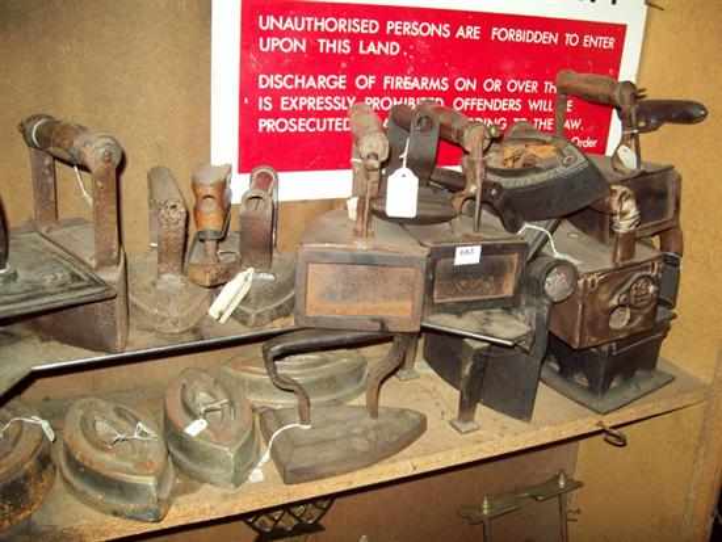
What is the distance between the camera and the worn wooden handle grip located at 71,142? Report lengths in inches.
The camera is 43.4in from the worn wooden handle grip located at 71,142.
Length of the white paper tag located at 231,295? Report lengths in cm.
I'd guess 6.5cm.
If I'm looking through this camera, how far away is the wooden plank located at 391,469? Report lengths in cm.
The depth is 125.4cm.
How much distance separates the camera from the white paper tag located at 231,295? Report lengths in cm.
117.6cm or so.
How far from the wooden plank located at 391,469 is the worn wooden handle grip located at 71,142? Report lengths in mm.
About 481mm apart.
